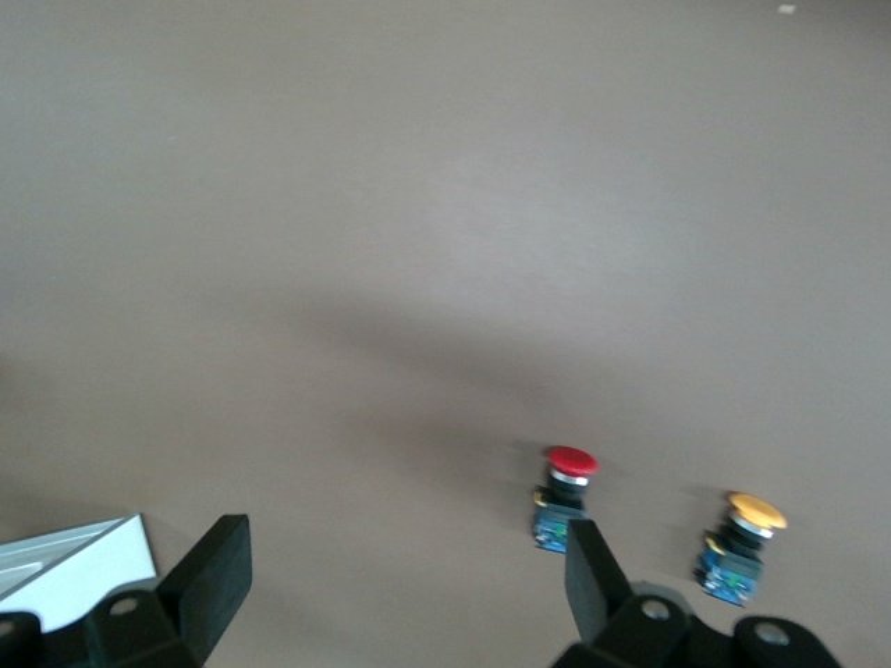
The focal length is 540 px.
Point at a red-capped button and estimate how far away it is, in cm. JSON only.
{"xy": [574, 462], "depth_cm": 41.9}
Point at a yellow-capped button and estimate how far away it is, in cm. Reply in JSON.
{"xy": [756, 511], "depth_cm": 40.7}
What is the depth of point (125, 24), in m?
0.438
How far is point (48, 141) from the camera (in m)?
0.456
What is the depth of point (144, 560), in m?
0.482
